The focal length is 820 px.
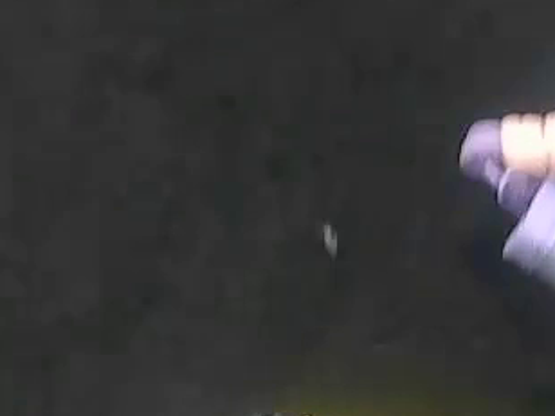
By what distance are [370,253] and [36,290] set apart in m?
0.094

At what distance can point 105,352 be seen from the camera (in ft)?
0.741

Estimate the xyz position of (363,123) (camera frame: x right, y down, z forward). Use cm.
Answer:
(2.7, -2.7, 26.1)

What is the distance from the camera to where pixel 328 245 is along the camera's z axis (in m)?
0.240

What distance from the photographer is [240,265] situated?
0.775 ft

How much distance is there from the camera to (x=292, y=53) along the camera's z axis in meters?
0.273

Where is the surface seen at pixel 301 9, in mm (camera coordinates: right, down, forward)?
(9, -66, 282)

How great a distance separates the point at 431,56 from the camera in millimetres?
275

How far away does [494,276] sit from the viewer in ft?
0.785

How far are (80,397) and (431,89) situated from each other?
0.473 feet

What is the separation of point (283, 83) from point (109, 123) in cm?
5.5

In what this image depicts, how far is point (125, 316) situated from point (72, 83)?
0.081 m

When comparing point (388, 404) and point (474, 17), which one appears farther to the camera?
point (474, 17)

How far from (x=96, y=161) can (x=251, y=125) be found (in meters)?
0.047

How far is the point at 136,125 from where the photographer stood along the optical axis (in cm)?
25.9

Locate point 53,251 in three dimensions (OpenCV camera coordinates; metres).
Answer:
(-0.063, 0.013, 0.240)

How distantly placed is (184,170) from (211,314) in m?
0.047

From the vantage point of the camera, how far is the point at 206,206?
0.245 metres

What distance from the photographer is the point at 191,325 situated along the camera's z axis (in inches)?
8.98
